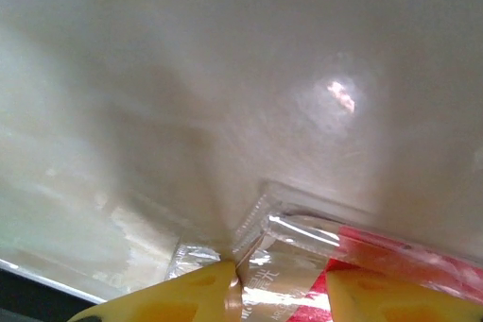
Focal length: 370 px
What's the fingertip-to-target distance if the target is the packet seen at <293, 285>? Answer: It's 0.008 m.
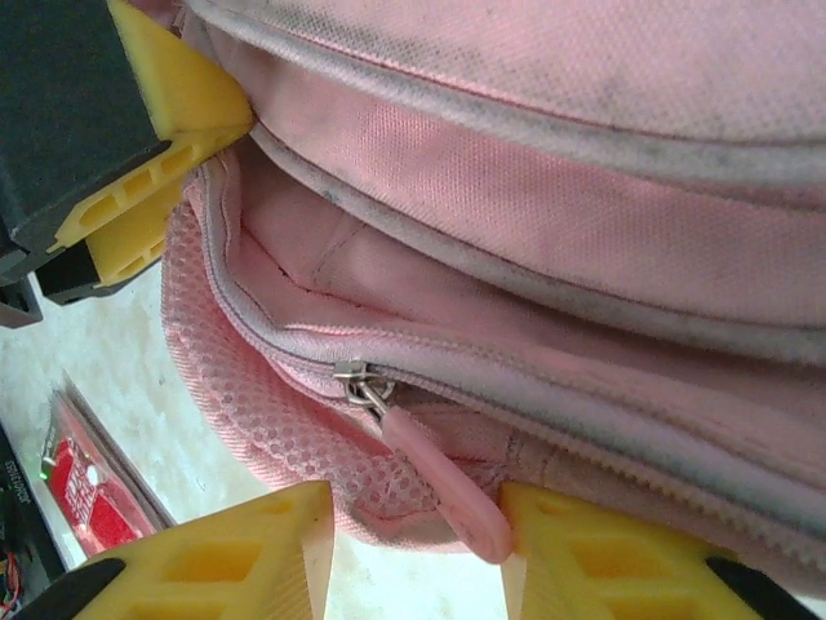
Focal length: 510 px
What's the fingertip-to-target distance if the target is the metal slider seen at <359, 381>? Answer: It's 0.026 m.
